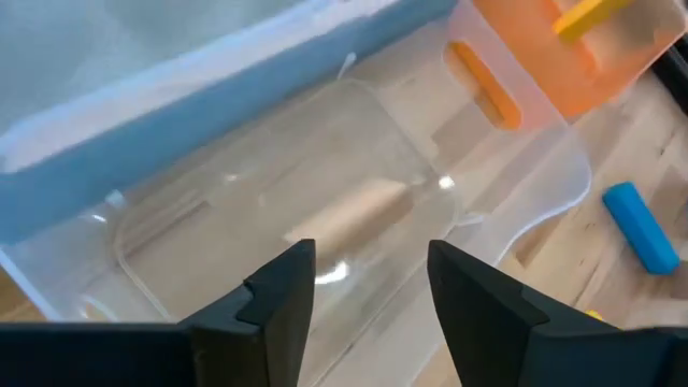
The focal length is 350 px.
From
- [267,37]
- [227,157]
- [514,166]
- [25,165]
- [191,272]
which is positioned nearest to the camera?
[25,165]

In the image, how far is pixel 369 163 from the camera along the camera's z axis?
21.4 centimetres

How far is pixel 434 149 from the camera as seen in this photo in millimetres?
236

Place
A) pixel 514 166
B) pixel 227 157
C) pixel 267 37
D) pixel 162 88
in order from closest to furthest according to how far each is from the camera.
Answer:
pixel 162 88 < pixel 267 37 < pixel 227 157 < pixel 514 166

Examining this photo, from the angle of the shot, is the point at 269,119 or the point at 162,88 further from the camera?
the point at 269,119

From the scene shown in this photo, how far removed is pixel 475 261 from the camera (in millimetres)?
89

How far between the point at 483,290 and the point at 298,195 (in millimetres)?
131

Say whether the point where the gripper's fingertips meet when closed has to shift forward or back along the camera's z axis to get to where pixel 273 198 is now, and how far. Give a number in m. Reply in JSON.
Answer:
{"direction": "forward", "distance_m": 0.077}

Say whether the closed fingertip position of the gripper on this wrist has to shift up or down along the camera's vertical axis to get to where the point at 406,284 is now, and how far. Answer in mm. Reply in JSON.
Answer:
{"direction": "down", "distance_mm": 31}

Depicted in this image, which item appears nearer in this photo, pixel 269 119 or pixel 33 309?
pixel 33 309

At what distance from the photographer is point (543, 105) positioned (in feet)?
0.560

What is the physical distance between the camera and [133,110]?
0.104 m

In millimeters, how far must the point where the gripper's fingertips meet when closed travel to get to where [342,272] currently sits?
83

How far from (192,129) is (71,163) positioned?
58mm

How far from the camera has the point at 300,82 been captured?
0.646 ft

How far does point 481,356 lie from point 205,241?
135mm

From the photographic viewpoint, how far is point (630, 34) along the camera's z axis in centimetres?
32.2

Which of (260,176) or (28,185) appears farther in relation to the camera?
(260,176)

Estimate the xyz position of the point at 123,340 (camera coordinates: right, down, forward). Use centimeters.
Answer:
(-2.2, 1.4, 3.4)

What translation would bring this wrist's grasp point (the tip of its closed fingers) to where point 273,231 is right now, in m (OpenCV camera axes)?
(-0.048, -0.001, 0.072)

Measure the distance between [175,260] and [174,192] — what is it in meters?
0.033

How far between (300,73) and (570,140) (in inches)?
9.52

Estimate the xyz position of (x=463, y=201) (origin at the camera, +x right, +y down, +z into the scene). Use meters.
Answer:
(0.079, 0.003, 0.233)

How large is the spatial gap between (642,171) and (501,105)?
169 millimetres

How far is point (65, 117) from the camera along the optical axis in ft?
0.297

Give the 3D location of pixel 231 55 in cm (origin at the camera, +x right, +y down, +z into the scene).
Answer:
(-4.0, -4.9, 12.0)

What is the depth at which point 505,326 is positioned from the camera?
0.222 ft
